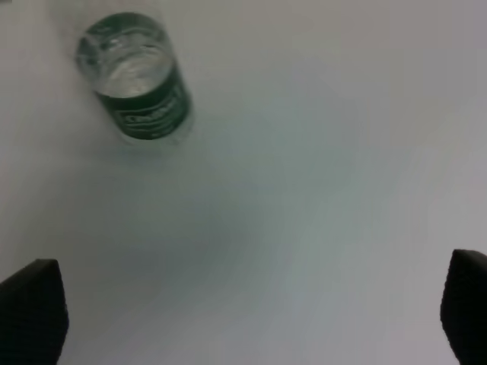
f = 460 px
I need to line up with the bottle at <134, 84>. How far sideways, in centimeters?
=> Roughly 6.1 cm to the left for the bottle at <134, 84>.
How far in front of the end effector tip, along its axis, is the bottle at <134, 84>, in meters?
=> 0.171 m along the approach axis.
